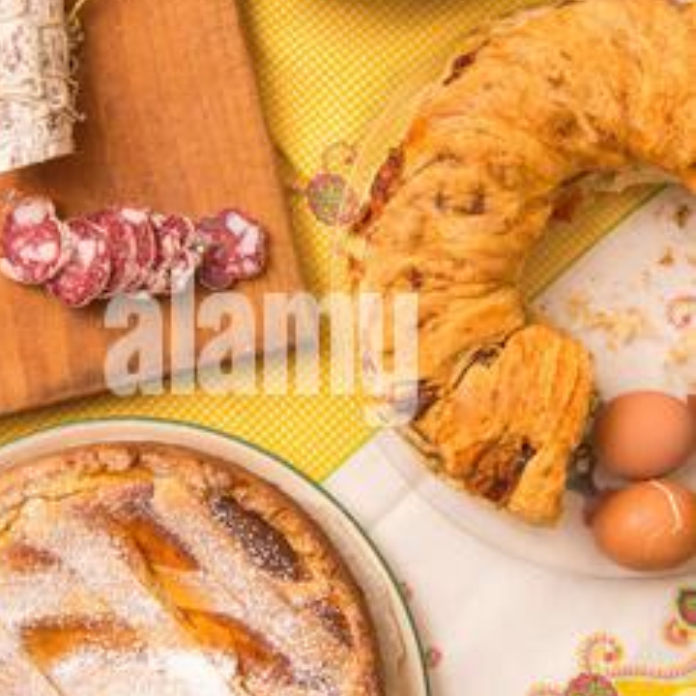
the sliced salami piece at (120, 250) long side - 4.3cm
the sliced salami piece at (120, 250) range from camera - 114.4cm
